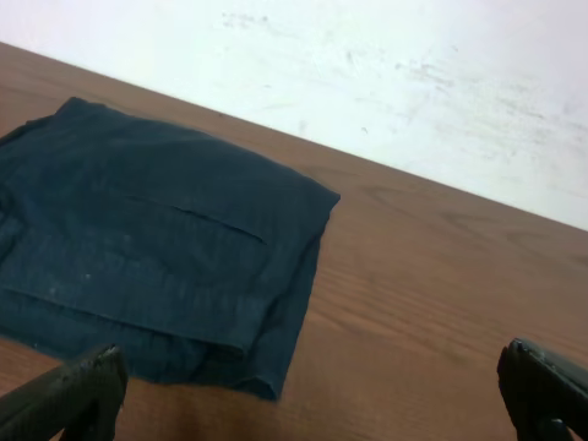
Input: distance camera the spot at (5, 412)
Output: 6.4 centimeters
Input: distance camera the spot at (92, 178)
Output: 30.1 centimeters
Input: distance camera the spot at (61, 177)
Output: 29.1 centimeters
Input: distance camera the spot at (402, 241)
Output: 44.0 centimeters
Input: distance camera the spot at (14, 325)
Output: 23.2 centimeters
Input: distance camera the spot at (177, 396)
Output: 23.9 centimeters
